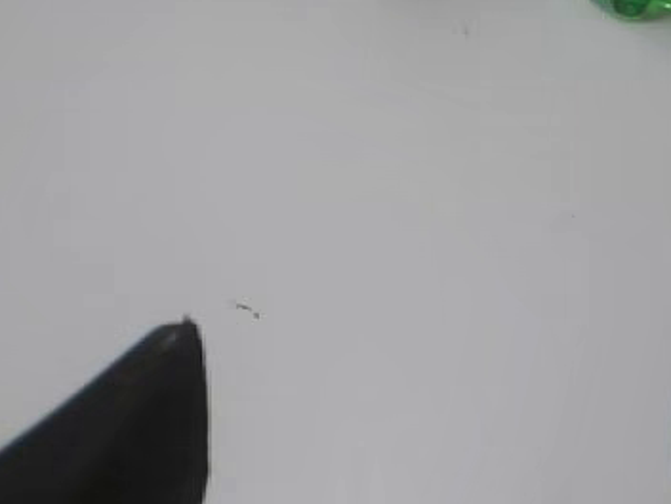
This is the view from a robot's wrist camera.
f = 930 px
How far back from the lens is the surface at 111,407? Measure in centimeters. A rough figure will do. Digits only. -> 10
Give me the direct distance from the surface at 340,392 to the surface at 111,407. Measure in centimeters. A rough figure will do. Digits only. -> 26
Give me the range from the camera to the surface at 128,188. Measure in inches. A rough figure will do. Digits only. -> 17
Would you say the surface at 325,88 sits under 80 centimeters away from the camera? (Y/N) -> Y
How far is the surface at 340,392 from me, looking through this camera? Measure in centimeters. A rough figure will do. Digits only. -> 36
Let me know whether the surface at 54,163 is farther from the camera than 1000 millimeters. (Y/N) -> N
